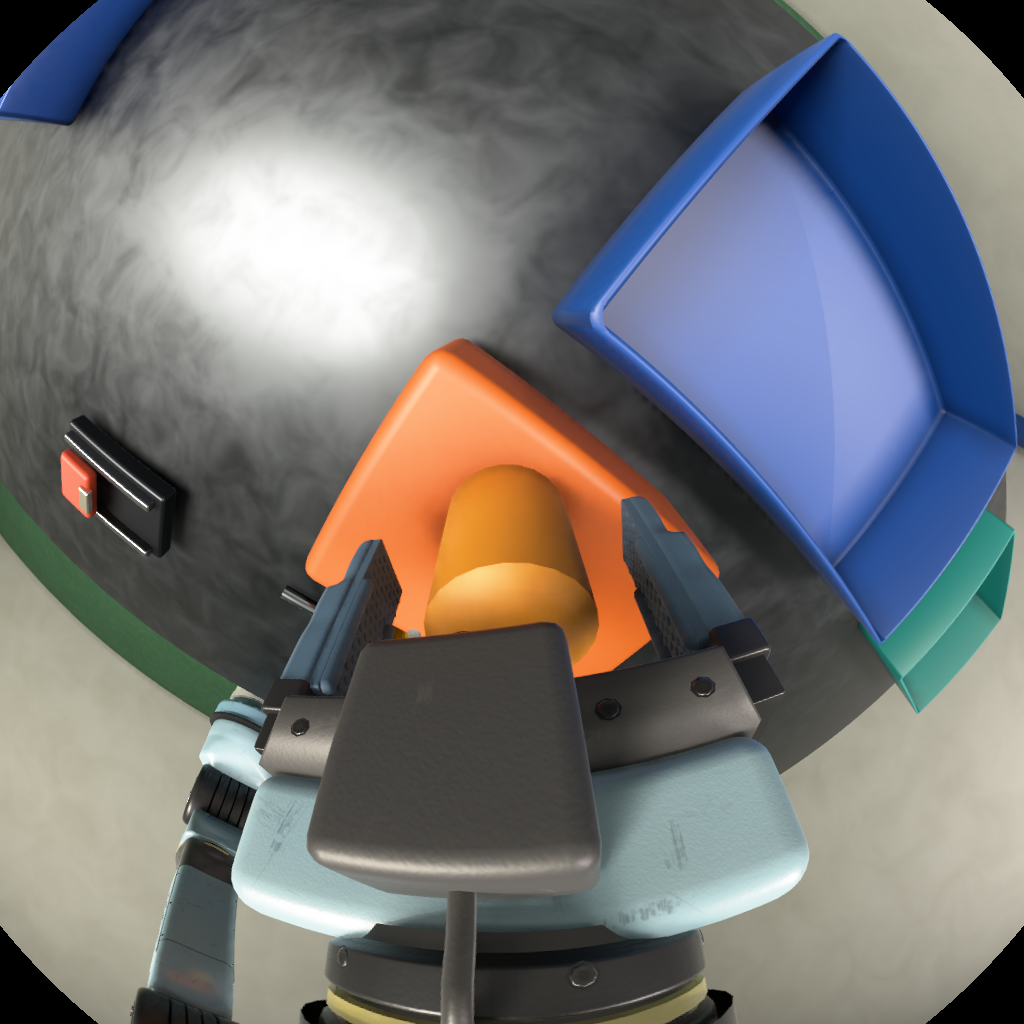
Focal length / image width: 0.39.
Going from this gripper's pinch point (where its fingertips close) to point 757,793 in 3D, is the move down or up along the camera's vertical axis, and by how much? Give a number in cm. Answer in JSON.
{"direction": "down", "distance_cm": 2.6}

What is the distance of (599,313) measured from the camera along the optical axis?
5.74 inches

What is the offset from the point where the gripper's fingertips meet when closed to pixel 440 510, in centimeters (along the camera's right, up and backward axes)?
(-3.3, 1.5, -4.0)

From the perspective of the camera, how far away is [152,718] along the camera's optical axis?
5.487 ft

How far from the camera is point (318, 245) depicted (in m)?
0.224

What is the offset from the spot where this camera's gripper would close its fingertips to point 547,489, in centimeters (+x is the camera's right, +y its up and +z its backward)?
(1.9, 2.5, -1.8)

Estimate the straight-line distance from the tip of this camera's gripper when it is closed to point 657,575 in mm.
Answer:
68

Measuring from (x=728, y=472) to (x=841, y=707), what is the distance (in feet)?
2.580

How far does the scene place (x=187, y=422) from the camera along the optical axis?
280 mm

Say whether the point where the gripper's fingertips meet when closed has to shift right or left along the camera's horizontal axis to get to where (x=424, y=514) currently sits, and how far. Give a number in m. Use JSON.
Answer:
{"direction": "left", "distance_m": 0.041}

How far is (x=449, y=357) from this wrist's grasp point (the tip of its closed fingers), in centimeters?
8.8

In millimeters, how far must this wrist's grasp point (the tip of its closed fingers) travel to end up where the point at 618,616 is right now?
117

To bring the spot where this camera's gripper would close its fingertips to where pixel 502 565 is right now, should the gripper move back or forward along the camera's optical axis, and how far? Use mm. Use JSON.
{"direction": "back", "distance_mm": 41}

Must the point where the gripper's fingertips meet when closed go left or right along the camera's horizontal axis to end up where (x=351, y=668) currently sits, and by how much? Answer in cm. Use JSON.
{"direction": "left", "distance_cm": 4.6}

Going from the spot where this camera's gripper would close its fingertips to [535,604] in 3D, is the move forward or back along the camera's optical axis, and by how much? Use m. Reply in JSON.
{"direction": "back", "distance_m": 0.041}

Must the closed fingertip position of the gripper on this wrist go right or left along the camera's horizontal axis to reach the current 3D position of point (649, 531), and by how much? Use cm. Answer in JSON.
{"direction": "right", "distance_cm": 4.8}

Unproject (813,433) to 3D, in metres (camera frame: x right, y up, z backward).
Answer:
(0.289, 0.075, -0.299)

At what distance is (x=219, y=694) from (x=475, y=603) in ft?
9.111

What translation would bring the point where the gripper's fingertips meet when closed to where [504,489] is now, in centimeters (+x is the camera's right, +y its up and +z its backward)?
(0.0, 2.4, -0.4)

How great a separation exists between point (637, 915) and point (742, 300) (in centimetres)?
35.0
